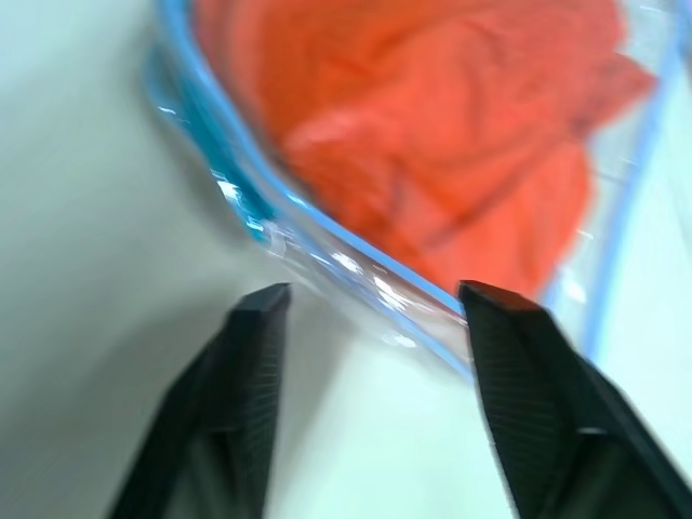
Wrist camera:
camera depth of the spot at pixel (503,297): 0.085 m
distance camera to the spot at pixel (337,360): 0.129 m
3D dist the spot at pixel (337,360) to the spot at pixel (643,441): 0.081 m
the spot at pixel (278,301) farther than the spot at pixel (643,441) by: 0.025 m
the spot at pixel (264,306) depth from viewpoint: 0.080 m
